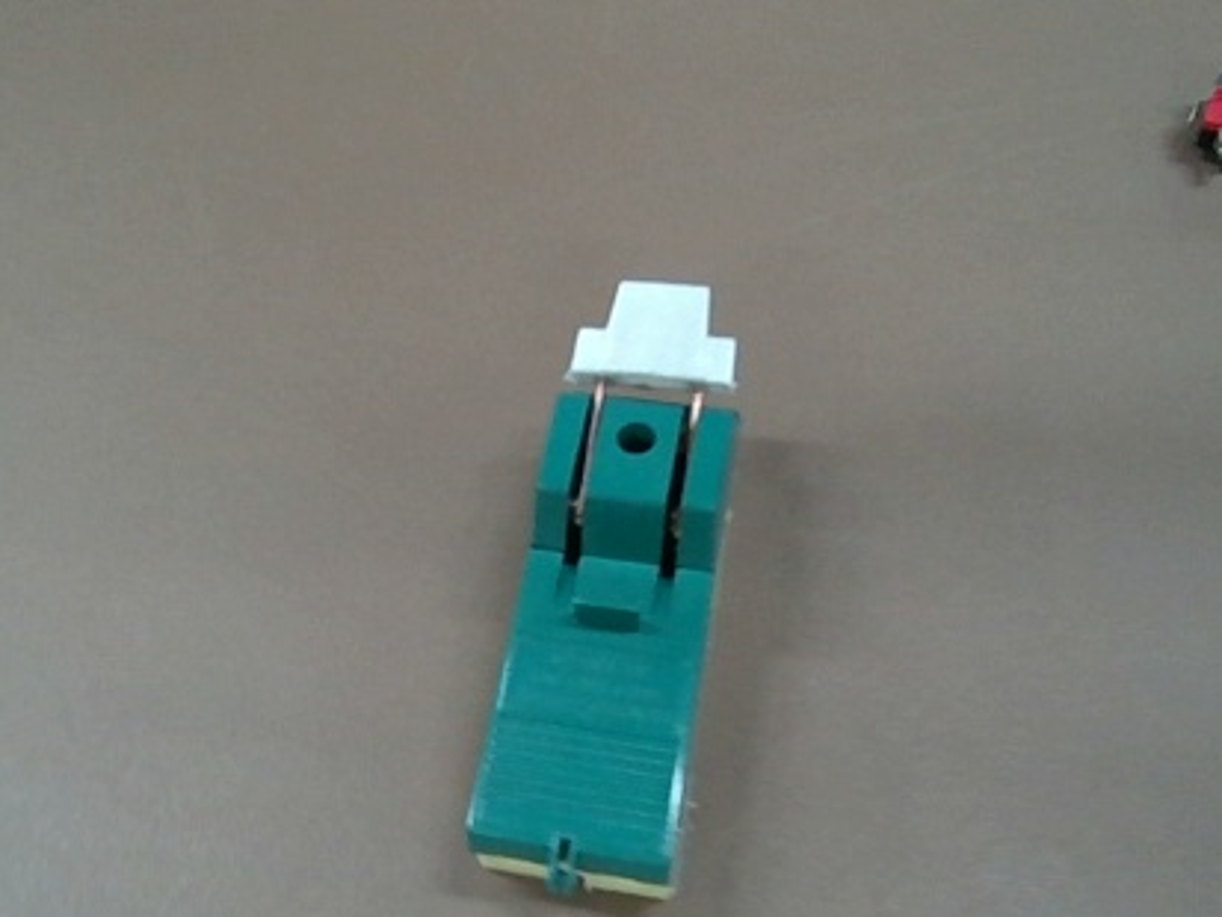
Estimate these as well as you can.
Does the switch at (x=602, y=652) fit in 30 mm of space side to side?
no
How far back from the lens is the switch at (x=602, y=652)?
The depth is 25.4 cm.
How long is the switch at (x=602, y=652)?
I make the switch at (x=602, y=652) about 14.3 cm.
